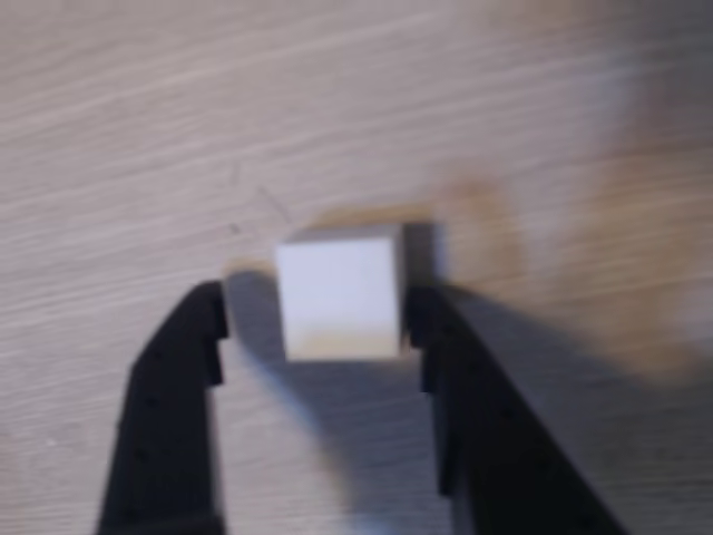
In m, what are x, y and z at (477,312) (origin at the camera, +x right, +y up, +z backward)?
(0.033, -0.015, -0.123)

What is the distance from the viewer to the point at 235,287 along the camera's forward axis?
0.128m

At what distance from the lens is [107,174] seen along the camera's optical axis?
12.7 cm

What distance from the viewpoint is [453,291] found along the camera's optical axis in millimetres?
123

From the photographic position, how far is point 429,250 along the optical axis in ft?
0.400

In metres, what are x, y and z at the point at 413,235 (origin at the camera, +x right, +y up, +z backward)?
(0.016, 0.004, -0.122)

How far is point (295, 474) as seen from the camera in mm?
135

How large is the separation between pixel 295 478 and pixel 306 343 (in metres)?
0.054

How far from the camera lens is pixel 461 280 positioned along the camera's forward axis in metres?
0.122

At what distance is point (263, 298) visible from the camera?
0.128 meters

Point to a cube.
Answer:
(337, 291)

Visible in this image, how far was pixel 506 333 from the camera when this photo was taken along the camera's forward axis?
123 mm
